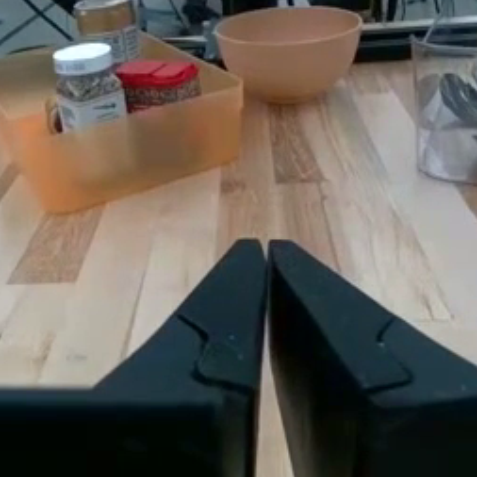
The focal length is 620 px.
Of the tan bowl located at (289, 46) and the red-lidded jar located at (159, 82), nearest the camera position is the red-lidded jar.
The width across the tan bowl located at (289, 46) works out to 130 millimetres.
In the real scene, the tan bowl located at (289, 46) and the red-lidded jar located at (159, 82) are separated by 147 millimetres, point to point.
